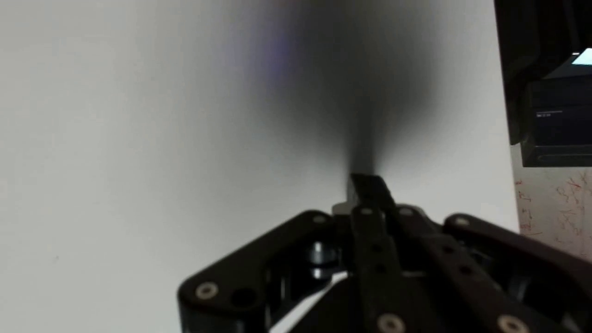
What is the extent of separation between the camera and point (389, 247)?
98mm

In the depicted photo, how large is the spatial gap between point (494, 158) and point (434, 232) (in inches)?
3.49

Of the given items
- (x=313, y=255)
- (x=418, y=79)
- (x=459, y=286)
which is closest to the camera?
(x=459, y=286)

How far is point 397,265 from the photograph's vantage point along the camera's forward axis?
0.295 ft

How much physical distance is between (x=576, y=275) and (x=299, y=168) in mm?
121

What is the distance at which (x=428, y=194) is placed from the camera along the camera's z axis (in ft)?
0.59

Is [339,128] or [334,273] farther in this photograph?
[339,128]

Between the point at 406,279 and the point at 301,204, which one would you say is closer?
the point at 406,279

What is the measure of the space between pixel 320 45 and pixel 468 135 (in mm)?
86

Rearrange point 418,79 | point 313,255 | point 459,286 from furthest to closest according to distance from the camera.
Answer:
point 418,79 > point 313,255 > point 459,286

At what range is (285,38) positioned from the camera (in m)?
0.16

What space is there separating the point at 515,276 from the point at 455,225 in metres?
0.02

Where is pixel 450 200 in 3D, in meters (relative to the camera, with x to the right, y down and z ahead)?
(0.082, 0.018, 0.181)

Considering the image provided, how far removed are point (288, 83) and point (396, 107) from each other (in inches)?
2.17

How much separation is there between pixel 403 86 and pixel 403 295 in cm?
11.6

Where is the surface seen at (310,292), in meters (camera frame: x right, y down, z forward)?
(0.004, 0.043, 0.118)

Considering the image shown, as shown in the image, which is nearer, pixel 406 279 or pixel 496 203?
pixel 406 279

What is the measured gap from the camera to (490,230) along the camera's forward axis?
11.5 centimetres

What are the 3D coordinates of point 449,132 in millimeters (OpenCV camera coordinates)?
(76, -18, 171)

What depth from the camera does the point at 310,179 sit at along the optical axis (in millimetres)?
183

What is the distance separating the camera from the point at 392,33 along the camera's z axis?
159 mm

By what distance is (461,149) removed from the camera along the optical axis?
173 mm

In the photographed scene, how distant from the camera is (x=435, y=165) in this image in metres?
0.18
